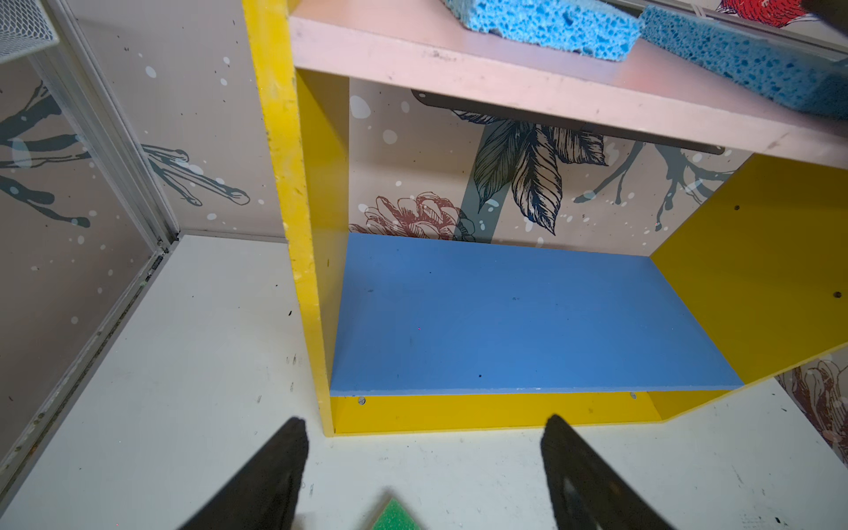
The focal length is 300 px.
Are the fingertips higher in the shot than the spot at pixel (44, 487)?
Yes.

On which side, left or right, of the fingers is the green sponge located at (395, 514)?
For the green sponge located at (395, 514), it's left.

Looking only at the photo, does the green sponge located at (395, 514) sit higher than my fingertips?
No.

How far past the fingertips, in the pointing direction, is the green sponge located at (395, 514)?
Roughly 112 millimetres.

